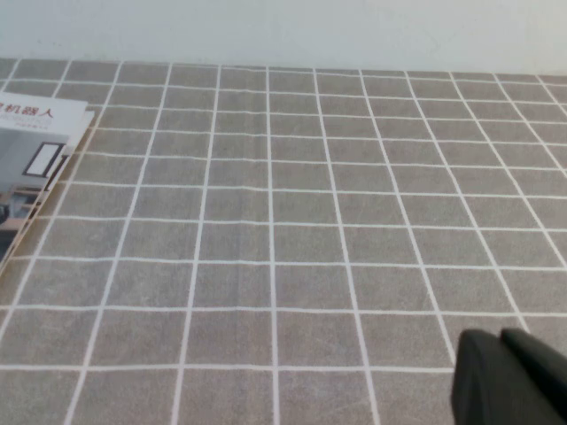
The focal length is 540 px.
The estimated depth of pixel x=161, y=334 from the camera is 0.297 metres.
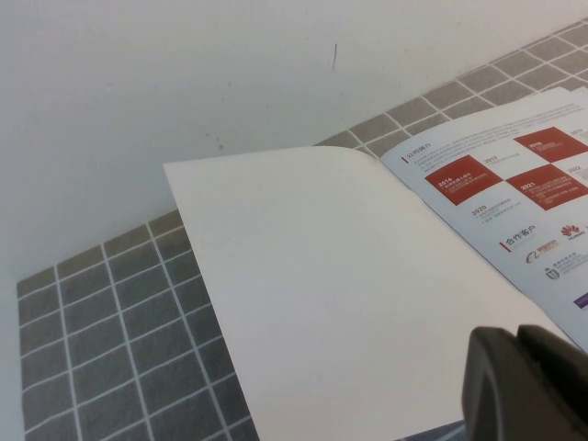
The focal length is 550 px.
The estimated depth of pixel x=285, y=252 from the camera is 0.417 metres.
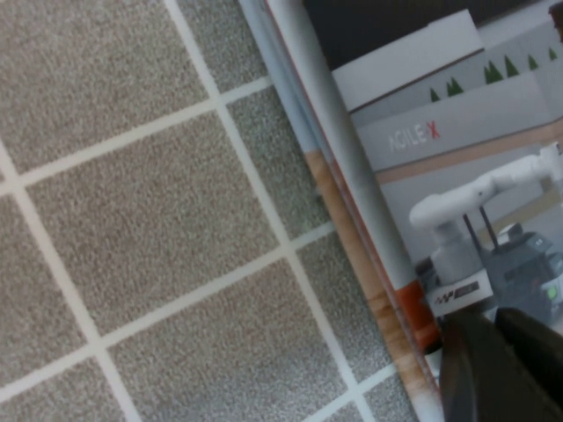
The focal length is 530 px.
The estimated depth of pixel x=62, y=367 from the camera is 0.119 metres.
